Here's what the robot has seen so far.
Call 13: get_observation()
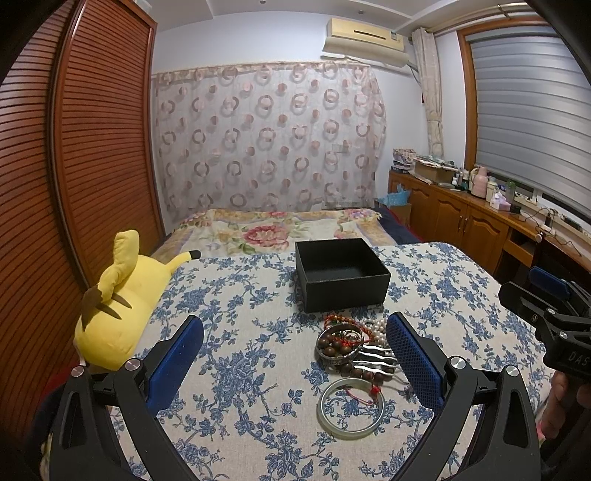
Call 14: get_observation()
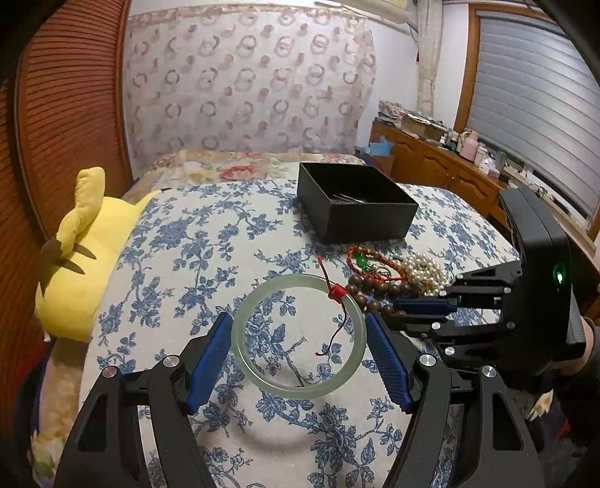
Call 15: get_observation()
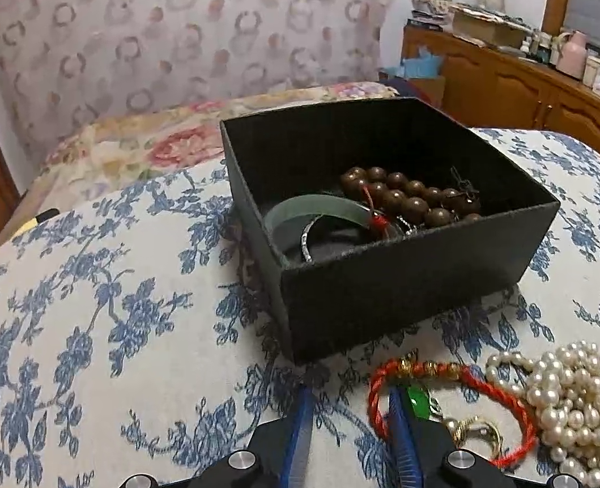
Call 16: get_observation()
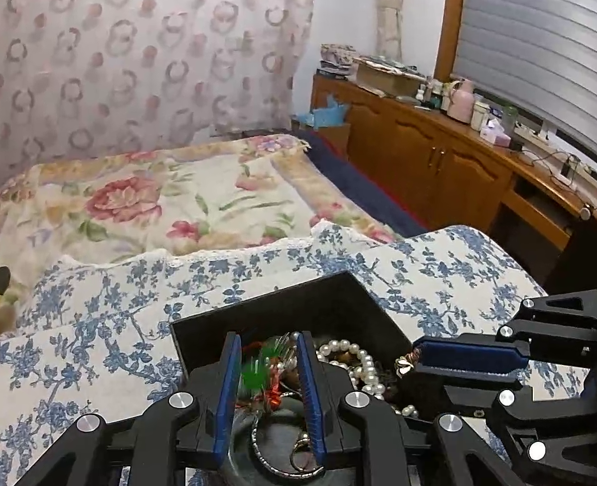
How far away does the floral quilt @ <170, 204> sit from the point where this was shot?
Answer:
0.86 metres, roughly.
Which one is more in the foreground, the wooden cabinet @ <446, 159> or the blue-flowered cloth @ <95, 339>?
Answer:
Pretty sure it's the blue-flowered cloth.
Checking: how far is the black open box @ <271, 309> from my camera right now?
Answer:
I'd estimate 0.20 metres.
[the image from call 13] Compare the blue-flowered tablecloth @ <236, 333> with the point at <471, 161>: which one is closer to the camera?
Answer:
That's the blue-flowered tablecloth @ <236, 333>.
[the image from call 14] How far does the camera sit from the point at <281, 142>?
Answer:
Close to 1.99 metres.
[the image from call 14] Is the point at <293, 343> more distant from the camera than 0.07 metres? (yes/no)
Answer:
Yes.
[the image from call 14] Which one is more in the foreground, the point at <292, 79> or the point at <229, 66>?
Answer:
The nearer one is the point at <229, 66>.
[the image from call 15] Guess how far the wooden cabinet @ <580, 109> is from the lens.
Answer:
About 0.96 metres from the camera.
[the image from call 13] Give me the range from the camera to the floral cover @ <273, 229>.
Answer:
The floral cover @ <273, 229> sits about 1.33 metres away.
